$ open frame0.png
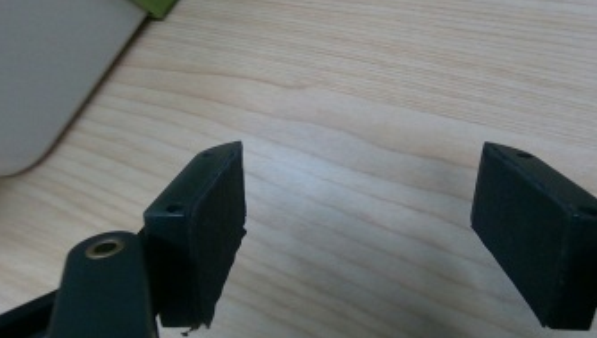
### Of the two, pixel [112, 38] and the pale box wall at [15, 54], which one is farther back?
pixel [112, 38]

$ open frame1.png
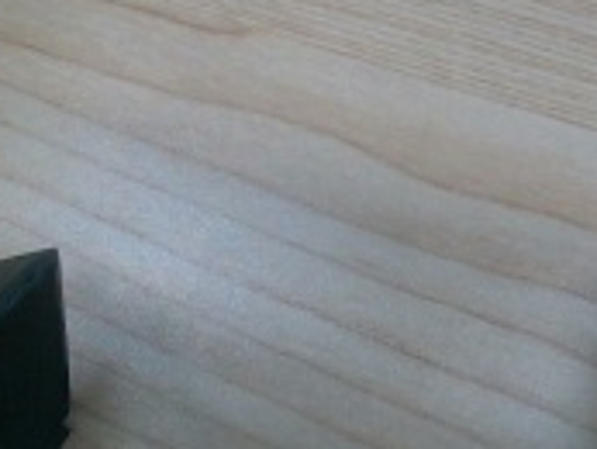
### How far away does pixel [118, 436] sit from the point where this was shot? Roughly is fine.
10 cm

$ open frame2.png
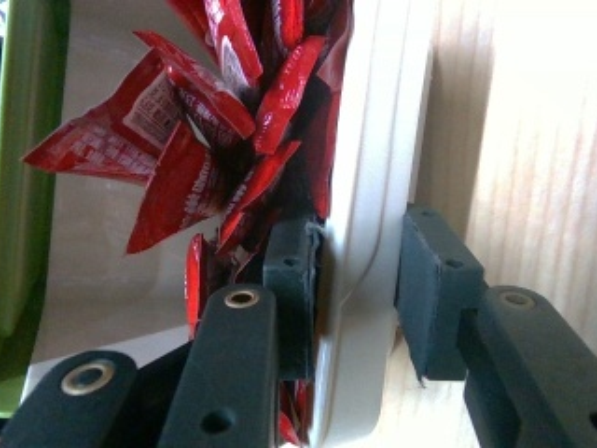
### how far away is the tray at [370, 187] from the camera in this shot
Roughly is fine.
9 cm

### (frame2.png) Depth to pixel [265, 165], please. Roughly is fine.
10 cm

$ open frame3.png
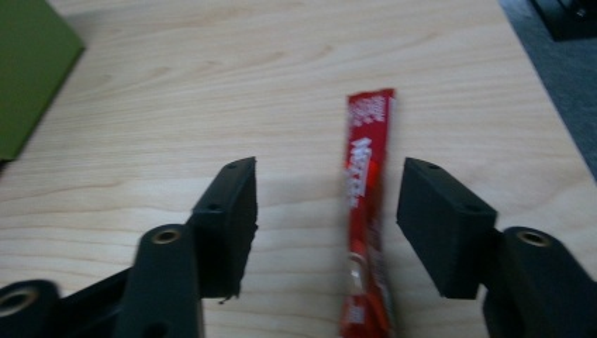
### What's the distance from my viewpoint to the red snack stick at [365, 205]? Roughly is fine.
13 cm

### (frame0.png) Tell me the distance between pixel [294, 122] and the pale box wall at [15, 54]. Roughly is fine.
10 cm

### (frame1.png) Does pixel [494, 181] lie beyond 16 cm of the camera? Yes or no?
no

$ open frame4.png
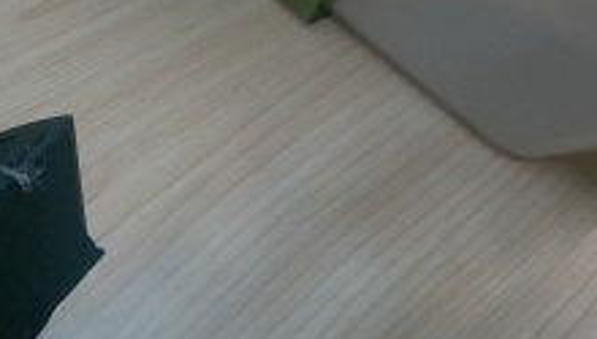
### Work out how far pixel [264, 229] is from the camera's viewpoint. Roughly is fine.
18 cm

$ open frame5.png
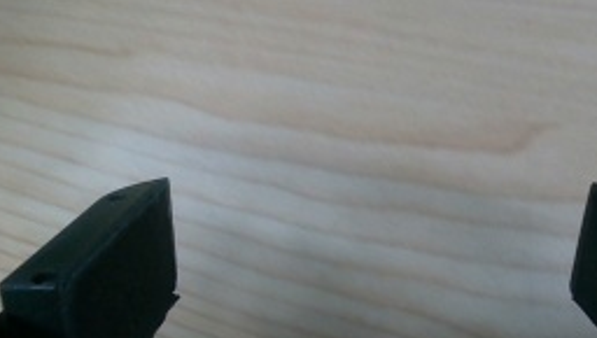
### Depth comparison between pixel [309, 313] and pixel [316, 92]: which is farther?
pixel [316, 92]

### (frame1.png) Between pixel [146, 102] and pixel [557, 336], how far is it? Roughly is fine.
7 cm

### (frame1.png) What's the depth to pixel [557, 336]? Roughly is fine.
11 cm

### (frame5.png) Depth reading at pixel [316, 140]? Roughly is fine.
15 cm

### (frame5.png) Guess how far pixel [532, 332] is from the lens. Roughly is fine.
12 cm

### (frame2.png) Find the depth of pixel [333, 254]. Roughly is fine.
9 cm

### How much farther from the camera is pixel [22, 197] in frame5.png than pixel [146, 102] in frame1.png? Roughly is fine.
2 cm

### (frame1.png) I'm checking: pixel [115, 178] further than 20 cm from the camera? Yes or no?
no

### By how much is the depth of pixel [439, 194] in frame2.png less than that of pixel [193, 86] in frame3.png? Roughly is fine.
6 cm

